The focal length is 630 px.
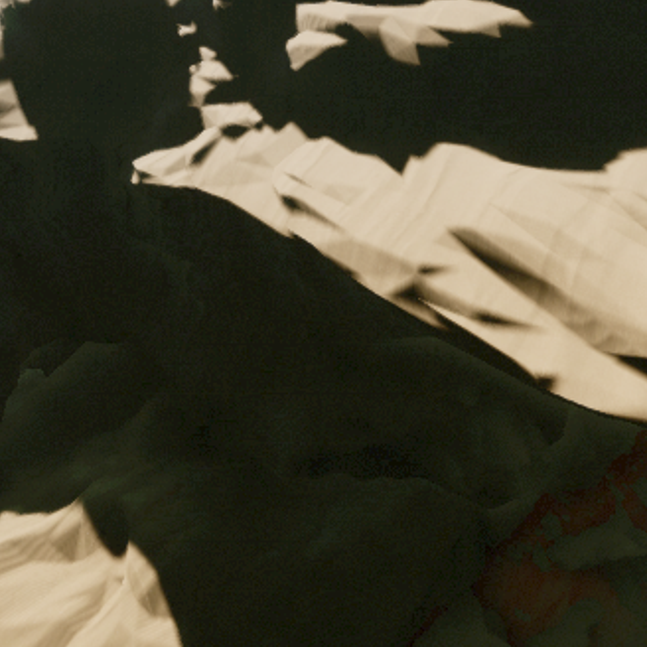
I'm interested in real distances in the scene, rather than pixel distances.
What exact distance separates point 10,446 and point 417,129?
12.8m

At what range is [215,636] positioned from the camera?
14.4 meters

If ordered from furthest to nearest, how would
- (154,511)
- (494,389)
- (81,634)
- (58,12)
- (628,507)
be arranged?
(628,507), (58,12), (494,389), (154,511), (81,634)

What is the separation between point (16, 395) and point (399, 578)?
2008 inches

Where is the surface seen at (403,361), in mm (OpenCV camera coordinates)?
(1981, 858, 15630)

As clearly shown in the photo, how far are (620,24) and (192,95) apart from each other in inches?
418

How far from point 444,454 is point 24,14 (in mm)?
17006

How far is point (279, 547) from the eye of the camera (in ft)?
53.1

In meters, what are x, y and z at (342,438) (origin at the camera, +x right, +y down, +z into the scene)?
(0.46, 2.57, 15.00)

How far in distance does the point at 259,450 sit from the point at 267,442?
294mm

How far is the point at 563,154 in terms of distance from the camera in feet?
36.2

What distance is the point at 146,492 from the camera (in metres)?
15.7

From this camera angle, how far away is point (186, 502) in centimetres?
1589

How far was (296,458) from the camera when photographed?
1488 cm

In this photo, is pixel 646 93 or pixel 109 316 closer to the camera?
pixel 646 93

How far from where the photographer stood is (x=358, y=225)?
11497mm

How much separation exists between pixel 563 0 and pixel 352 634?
49.0 ft

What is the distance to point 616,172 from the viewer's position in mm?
10159

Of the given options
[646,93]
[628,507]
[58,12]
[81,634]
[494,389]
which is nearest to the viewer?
[646,93]

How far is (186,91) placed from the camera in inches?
657

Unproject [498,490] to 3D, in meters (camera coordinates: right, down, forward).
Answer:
(3.86, 3.57, 14.29)

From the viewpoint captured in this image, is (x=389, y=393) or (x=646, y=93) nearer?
(x=646, y=93)

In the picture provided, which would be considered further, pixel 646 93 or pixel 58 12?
pixel 58 12
